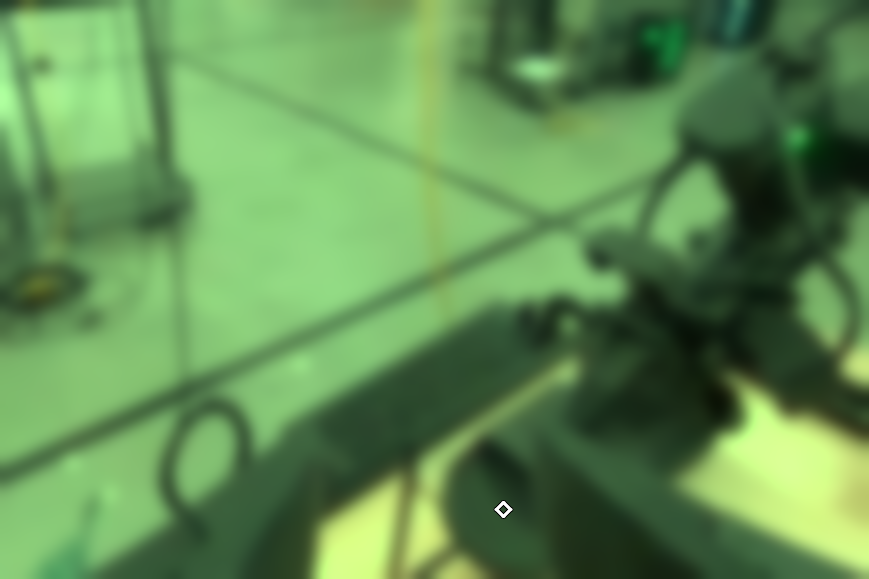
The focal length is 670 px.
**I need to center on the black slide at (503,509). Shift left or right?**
Hmm, right.

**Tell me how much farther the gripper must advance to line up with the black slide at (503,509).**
Approximately 0.243m.

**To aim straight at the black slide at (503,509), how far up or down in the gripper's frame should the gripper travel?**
Target offset 0.171m down.

